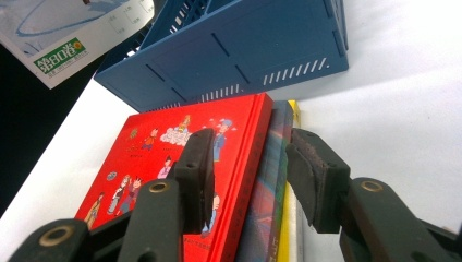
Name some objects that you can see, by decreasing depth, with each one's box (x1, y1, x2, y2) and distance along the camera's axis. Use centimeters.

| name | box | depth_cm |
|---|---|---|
| red book | [75, 94, 272, 262] | 20.5 |
| blue plastic basket | [95, 0, 349, 111] | 20.5 |
| yellow book | [277, 100, 303, 262] | 13.1 |
| dark blue book | [235, 100, 293, 262] | 12.6 |

